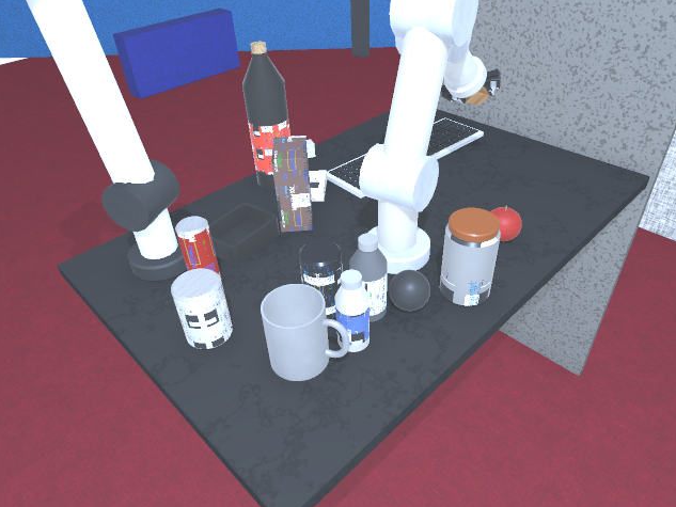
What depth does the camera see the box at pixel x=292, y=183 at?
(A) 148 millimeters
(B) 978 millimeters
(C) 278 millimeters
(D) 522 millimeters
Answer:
(B) 978 millimeters
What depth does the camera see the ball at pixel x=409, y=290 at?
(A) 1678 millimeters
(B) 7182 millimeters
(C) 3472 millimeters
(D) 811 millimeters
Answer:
(D) 811 millimeters
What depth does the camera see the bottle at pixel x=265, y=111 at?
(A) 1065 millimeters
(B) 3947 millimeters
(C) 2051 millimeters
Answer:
(A) 1065 millimeters
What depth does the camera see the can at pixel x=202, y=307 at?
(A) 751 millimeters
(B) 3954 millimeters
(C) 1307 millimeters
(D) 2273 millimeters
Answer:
(A) 751 millimeters
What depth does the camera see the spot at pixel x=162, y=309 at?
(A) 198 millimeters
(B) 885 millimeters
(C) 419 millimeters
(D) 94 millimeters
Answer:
(B) 885 millimeters
